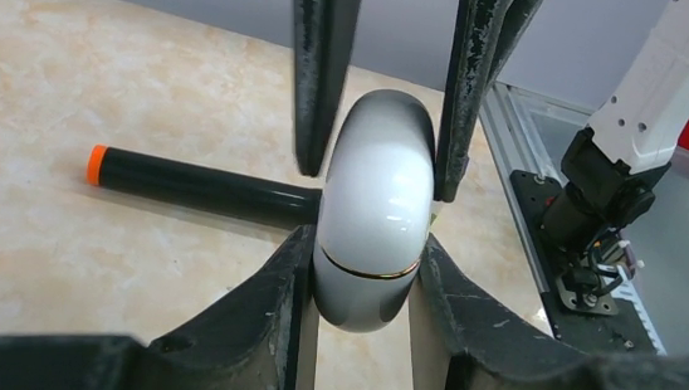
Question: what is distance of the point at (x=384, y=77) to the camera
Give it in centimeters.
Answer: 73.9 centimeters

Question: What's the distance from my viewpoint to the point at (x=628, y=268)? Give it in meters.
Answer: 0.611 meters

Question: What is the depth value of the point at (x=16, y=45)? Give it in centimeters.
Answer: 53.5 centimeters

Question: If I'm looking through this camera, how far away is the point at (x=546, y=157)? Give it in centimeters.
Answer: 72.6 centimeters

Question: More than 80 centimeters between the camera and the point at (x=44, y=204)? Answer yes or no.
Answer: no

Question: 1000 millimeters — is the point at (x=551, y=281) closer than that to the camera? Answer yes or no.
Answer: yes

